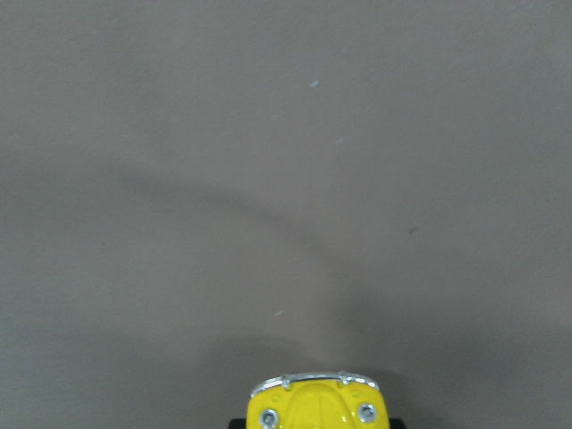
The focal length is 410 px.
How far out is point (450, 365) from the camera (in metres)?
0.198

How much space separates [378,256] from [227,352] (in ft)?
0.270

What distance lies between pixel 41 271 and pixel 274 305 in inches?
3.98

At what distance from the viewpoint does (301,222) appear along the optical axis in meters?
0.174

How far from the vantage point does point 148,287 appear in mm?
181

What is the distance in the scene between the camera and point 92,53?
0.151 m

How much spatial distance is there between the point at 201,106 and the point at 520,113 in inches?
4.90

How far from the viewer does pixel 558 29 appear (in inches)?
6.04

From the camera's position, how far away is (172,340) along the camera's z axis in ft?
0.620

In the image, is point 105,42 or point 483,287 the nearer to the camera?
point 105,42

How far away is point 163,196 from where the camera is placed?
6.63 inches

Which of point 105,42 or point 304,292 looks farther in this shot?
point 304,292

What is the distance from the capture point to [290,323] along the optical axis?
18.8 centimetres

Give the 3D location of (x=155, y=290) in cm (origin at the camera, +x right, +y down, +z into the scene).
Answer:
(-5.7, 3.3, 18.1)

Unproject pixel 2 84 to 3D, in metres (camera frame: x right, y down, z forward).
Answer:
(-0.106, -0.049, 0.153)

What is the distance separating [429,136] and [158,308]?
136 millimetres

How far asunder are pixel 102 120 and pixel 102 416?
0.142 metres

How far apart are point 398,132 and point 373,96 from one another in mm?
18

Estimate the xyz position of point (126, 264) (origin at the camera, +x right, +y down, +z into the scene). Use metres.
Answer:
(-0.068, 0.020, 0.177)

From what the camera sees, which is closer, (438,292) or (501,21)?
(501,21)

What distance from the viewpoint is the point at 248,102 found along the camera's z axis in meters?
0.158
